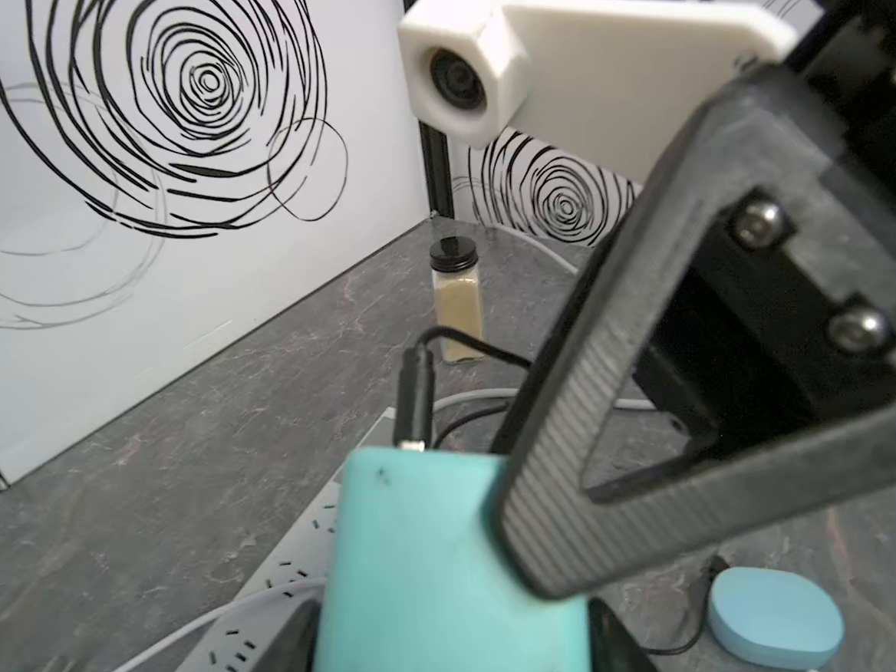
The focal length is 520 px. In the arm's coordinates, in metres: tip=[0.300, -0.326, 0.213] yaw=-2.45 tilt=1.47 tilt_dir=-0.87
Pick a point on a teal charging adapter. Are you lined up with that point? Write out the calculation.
Teal charging adapter: at (436, 551)
Where the gripper would land if it went straight down: (449, 609)
Error right in the image: about 0.001 m
Error up in the image: about -0.005 m, after correcting for the viewing angle (in raw pixels, the point is above the landing spot)
Image right, in the arm's axes = (cos(yaw), sin(yaw)) = (cos(-2.45), sin(-2.45)) = (-0.770, -0.638)
Image up, in the arm's axes = (-sin(yaw), cos(yaw)) = (0.638, -0.770)
Move = error right * image right + error up * image up = 0.001 * (-0.770, -0.638) + (-0.005) * (0.638, -0.770) = (-0.004, 0.003) m
New position = tip + move = (0.300, -0.326) + (-0.004, 0.003) = (0.296, -0.323) m
Distance to move = sqrt((-0.004)^2 + 0.003^2) = 0.005 m
Lined up (within 0.02 m)? 0.005 < 0.02, so yes
